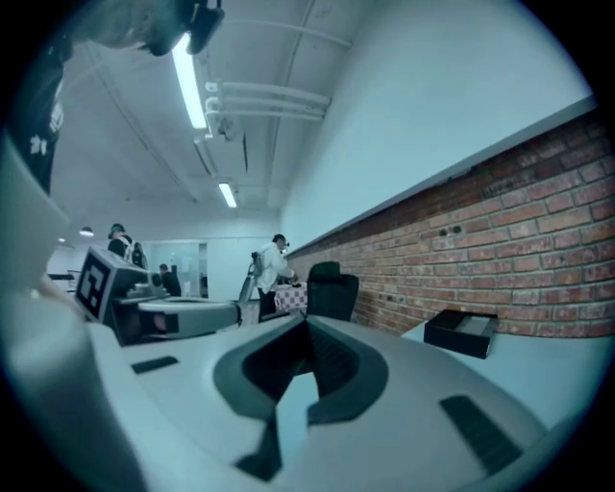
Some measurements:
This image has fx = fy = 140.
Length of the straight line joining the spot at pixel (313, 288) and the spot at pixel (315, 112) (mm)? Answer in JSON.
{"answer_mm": 1856}
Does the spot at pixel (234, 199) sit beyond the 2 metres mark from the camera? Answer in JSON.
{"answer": true}
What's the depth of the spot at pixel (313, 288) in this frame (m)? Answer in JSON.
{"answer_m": 1.216}
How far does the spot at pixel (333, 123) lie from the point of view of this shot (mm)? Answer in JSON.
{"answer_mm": 1126}
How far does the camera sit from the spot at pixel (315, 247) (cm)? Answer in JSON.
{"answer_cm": 210.2}
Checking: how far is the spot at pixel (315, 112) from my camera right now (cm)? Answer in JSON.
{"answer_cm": 126.8}
